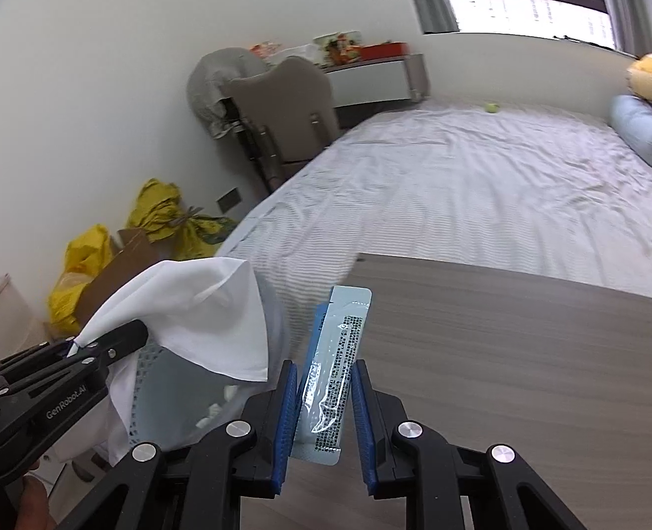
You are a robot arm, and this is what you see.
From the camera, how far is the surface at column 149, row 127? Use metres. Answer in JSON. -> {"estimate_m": 1.16}
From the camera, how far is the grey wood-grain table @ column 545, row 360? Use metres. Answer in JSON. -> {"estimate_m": 0.19}
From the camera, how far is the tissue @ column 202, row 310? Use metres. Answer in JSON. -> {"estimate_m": 0.19}
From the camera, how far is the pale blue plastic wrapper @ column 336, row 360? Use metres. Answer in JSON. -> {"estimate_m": 0.12}
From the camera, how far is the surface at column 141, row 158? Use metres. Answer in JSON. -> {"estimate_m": 1.16}
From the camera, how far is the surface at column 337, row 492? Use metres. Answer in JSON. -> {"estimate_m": 0.16}
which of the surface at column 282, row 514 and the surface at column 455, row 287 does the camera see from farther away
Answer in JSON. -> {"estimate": "surface at column 455, row 287"}
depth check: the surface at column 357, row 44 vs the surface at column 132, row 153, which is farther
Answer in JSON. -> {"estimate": "surface at column 357, row 44"}
